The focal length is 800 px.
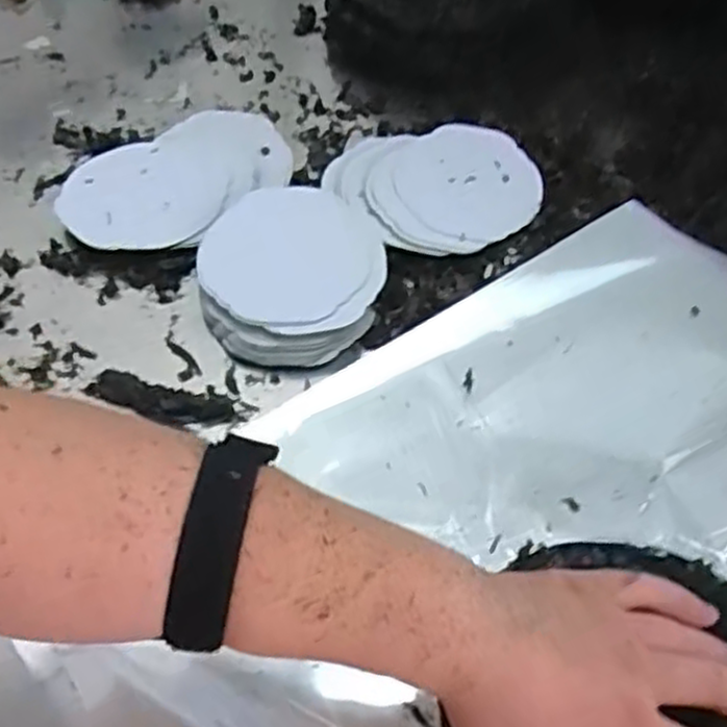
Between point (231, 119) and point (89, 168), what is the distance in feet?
0.444

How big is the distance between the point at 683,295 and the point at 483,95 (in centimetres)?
32.7

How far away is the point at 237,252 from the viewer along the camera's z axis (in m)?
0.633

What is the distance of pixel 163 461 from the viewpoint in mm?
283

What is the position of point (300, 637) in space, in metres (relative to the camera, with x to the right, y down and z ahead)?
(-0.023, 0.100, 0.292)

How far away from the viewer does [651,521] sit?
423 millimetres

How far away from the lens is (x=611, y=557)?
0.404 meters

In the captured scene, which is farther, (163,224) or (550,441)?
(163,224)

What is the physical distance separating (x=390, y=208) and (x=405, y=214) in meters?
0.014

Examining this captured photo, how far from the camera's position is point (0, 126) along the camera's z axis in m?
0.724

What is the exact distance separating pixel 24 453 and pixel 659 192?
0.601 meters

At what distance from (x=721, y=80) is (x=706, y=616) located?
58.4cm

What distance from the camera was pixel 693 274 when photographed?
0.639 meters

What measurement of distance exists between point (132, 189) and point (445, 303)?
0.910 ft

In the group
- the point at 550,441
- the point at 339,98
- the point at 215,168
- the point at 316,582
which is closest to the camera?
the point at 316,582

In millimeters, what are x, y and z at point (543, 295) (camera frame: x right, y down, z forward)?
(138, -52, 618)

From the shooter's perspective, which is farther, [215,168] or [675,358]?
[215,168]

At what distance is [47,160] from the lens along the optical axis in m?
0.698

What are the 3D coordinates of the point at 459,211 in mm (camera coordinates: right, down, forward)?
(81, -127, 675)

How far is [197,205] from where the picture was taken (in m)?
0.665

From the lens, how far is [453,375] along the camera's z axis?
573 mm

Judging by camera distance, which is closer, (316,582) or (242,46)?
(316,582)

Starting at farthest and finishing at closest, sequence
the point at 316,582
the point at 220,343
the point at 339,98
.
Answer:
the point at 339,98 → the point at 220,343 → the point at 316,582
